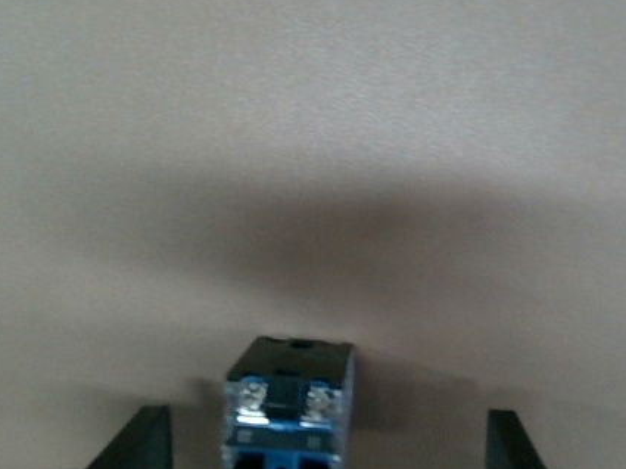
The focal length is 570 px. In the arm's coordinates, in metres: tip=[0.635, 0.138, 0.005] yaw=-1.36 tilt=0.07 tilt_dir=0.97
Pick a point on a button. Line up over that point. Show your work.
Button: at (282, 432)
Spot straight below the gripper: (334, 426)
Error right in the picture ≈ -0.010 m
Error up in the picture ≈ 0.008 m
Picture right, in the arm's axes = (cos(yaw), sin(yaw)) = (cos(-1.36), sin(-1.36)) = (0.209, -0.978)
Picture up, in the arm's axes = (-sin(yaw), cos(yaw)) = (0.978, 0.209)
Move = error right × picture right + error up × picture up = -0.010 × (0.209, -0.978) + 0.008 × (0.978, 0.209) = (0.006, 0.011) m
New position = tip + move = (0.635, 0.138) + (0.006, 0.011) = (0.641, 0.149) m
Length of the move = √(0.006² + 0.011²) = 0.013 m
Lined up before the move (within 0.02 m)? 0.013 < 0.02, so yes
